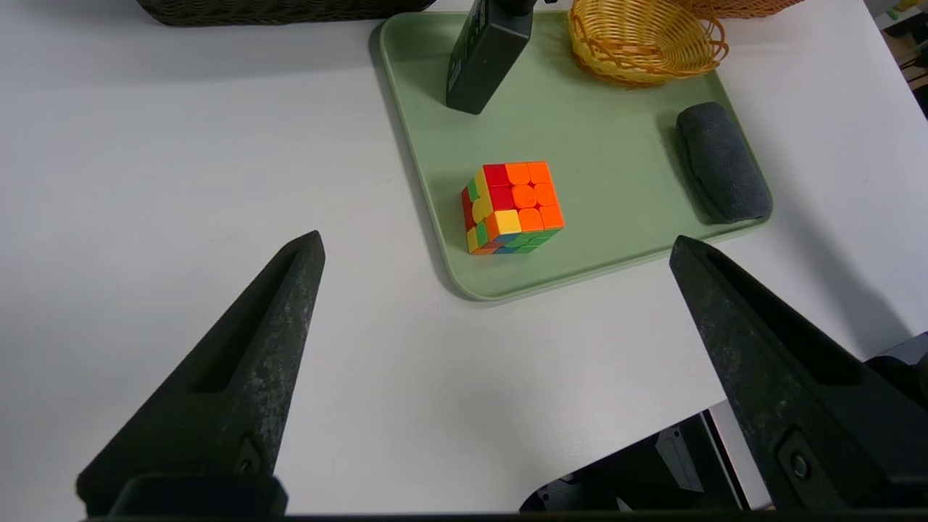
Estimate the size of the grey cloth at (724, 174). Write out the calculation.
Actual size ≈ 12.3 cm
Opposite edges: (691, 106), (746, 219)
Size in the image = √((746 − 691)² + (219 − 106)²) = 126 px
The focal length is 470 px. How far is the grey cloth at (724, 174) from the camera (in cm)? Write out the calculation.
Depth = focal length × actual size / size in the image = 470 × 12.3 / 126 = 45.9 cm
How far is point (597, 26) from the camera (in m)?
0.474
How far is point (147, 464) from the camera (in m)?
0.063
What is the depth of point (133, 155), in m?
0.323
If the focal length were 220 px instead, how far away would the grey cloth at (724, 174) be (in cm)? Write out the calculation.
Depth = focal length × actual size / size in the image = 220 × 12.3 / 126 = 21.5 cm
